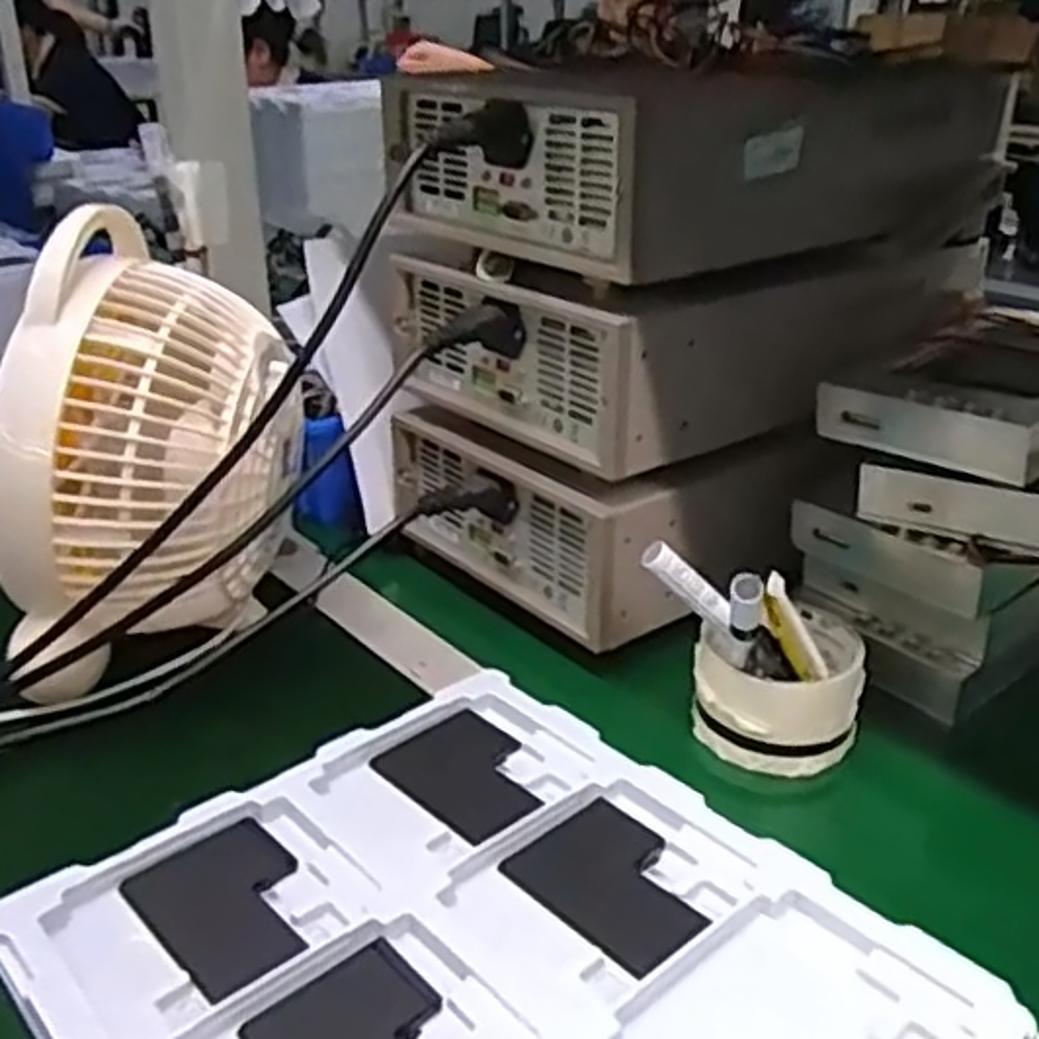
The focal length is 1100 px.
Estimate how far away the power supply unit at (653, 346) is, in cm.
71.2
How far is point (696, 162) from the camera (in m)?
0.621
